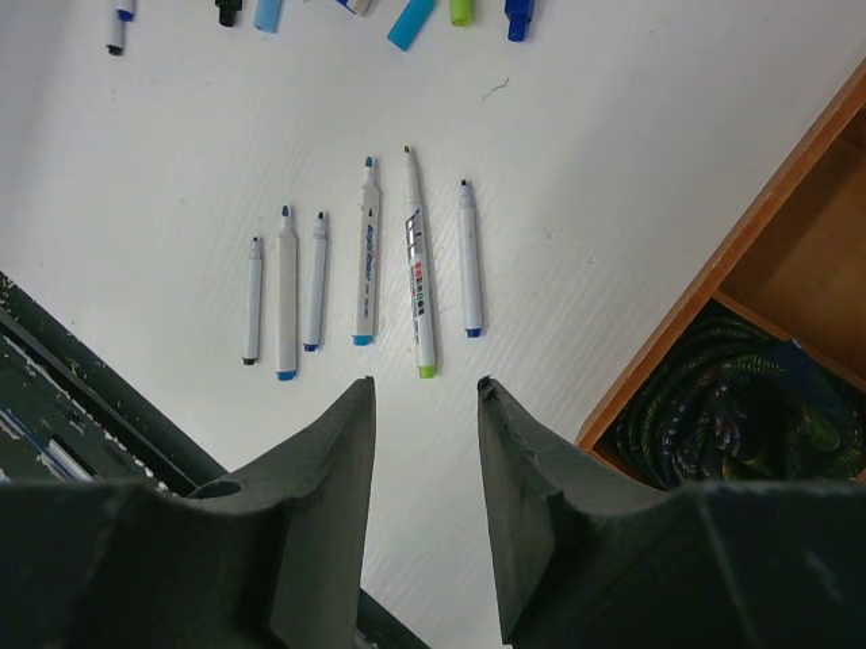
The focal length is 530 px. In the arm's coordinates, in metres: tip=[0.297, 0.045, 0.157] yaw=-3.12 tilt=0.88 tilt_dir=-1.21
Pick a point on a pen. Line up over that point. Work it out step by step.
Pen: at (416, 239)
Where the gripper would land: (529, 337)
Error right in the image ~ -0.064 m
Error up in the image ~ 0.053 m
Image right, in the arm's axes = (cos(yaw), sin(yaw)) = (cos(-3.12), sin(-3.12)) = (-1.000, -0.022)
Image up, in the arm's axes = (-sin(yaw), cos(yaw)) = (0.022, -1.000)
Move = error right * image right + error up * image up = -0.064 * (-1.000, -0.022) + 0.053 * (0.022, -1.000) = (0.065, -0.052) m
New position = tip + move = (0.297, 0.045) + (0.065, -0.052) = (0.362, -0.007) m
Length of the move = sqrt(0.065**2 + (-0.052)**2) = 0.083 m
Lined up to begin with (within 0.02 m)? 0.083 >= 0.02, so no
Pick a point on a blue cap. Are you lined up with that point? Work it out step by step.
Blue cap: at (265, 20)
Where the gripper would land: (529, 337)
Error right in the image ~ -0.164 m
Error up in the image ~ 0.192 m
Image right, in the arm's axes = (cos(yaw), sin(yaw)) = (cos(-3.12), sin(-3.12)) = (-1.000, -0.022)
Image up, in the arm's axes = (-sin(yaw), cos(yaw)) = (0.022, -1.000)
Move = error right * image right + error up * image up = -0.164 * (-1.000, -0.022) + 0.192 * (0.022, -1.000) = (0.168, -0.188) m
New position = tip + move = (0.297, 0.045) + (0.168, -0.188) = (0.465, -0.143) m
Length of the move = sqrt(0.168**2 + (-0.188)**2) = 0.252 m
Lined up (within 0.02 m)? 0.252 >= 0.02, so no
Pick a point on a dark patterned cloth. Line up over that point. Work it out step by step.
Dark patterned cloth: at (735, 406)
Where the gripper would land: (529, 337)
Error right in the image ~ 0.090 m
Error up in the image ~ -0.016 m
Image right, in the arm's axes = (cos(yaw), sin(yaw)) = (cos(-3.12), sin(-3.12)) = (-1.000, -0.022)
Image up, in the arm's axes = (-sin(yaw), cos(yaw)) = (0.022, -1.000)
Move = error right * image right + error up * image up = 0.090 * (-1.000, -0.022) + (-0.016) * (0.022, -1.000) = (-0.090, 0.014) m
New position = tip + move = (0.297, 0.045) + (-0.090, 0.014) = (0.207, 0.059) m
Length of the move = sqrt((-0.090)**2 + 0.014**2) = 0.091 m
Lined up to begin with (within 0.02 m)? 0.091 >= 0.02, so no
